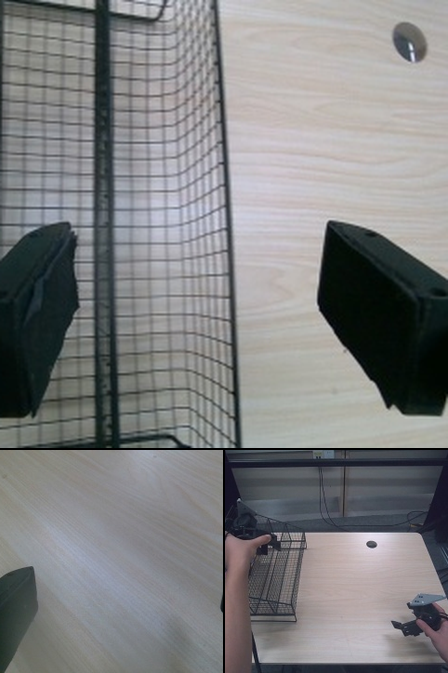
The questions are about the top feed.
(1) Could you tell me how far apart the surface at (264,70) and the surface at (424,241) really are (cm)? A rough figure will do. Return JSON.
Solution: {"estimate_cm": 24}
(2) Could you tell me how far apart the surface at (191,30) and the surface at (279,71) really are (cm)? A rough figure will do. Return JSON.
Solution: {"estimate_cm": 10}
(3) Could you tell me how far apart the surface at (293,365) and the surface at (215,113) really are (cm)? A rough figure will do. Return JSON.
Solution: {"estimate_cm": 23}
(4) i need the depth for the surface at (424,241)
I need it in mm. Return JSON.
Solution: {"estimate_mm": 454}
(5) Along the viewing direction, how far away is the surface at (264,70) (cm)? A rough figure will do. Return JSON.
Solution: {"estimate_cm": 40}
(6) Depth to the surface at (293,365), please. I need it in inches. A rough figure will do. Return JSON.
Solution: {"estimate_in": 14}
